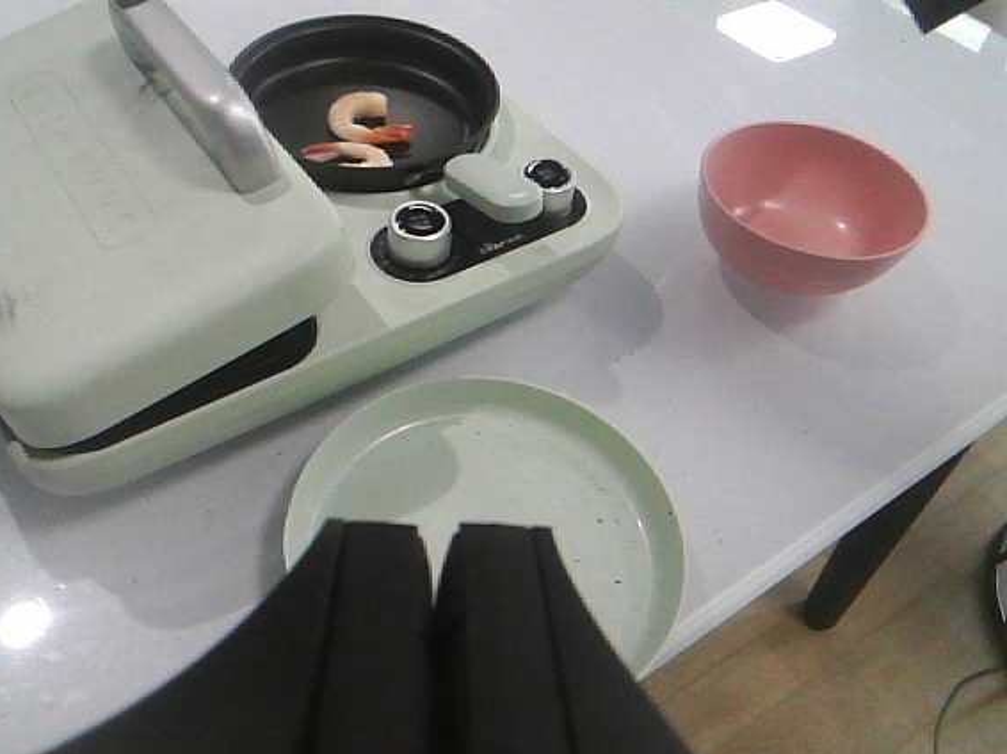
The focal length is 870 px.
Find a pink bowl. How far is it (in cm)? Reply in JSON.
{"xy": [806, 208], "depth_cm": 57.3}
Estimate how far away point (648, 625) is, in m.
0.392
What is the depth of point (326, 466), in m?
0.429
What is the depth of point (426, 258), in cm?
45.1
